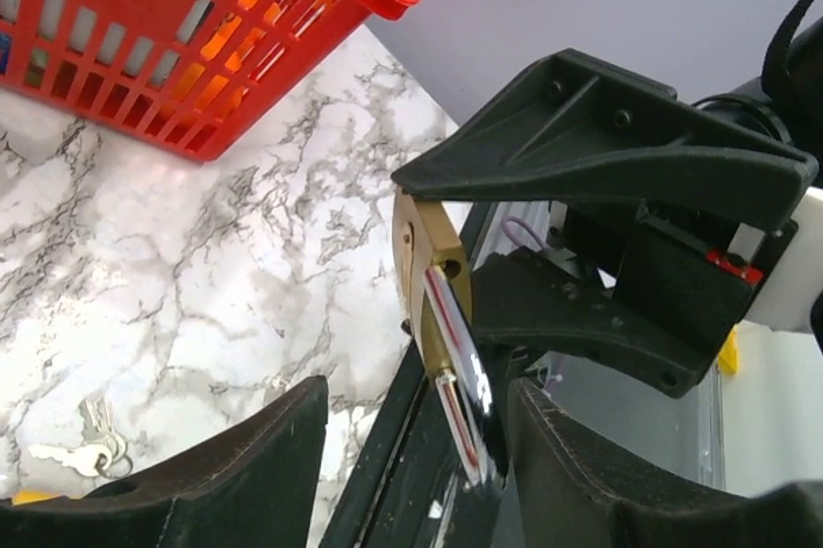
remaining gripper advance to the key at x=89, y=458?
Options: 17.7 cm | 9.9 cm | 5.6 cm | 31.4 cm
5.6 cm
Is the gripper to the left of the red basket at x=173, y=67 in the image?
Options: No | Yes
No
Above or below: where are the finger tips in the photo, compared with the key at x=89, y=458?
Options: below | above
above
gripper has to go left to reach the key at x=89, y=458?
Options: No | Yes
Yes
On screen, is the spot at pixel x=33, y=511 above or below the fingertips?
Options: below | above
below
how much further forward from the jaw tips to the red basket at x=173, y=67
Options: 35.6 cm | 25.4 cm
25.4 cm
